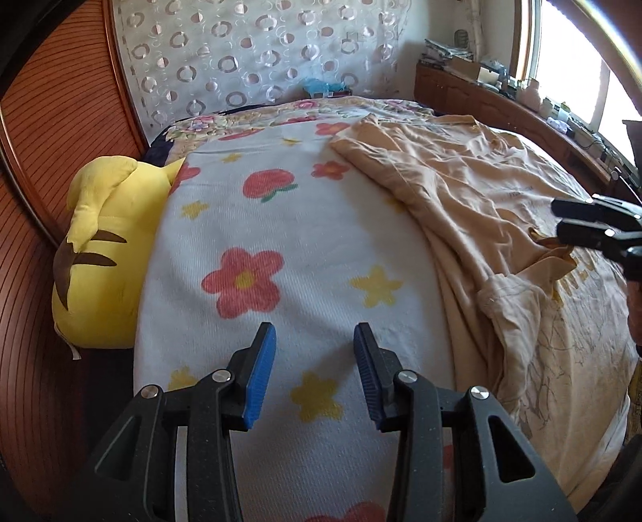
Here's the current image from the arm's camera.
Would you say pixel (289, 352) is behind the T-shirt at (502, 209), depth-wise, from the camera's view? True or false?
false
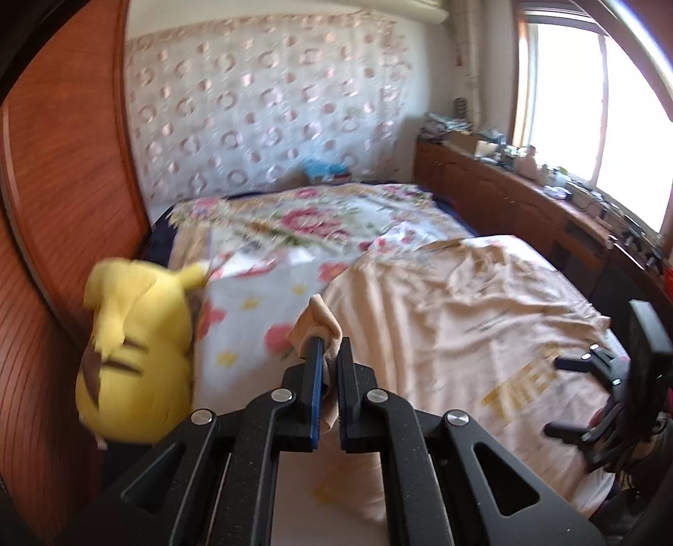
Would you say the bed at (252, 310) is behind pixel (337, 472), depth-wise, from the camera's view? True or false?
true
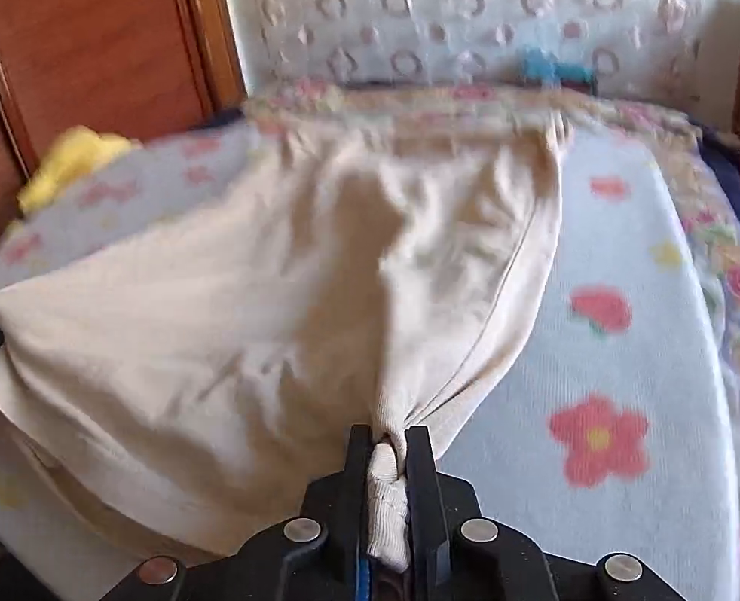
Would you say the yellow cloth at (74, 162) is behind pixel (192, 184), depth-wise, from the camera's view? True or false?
true
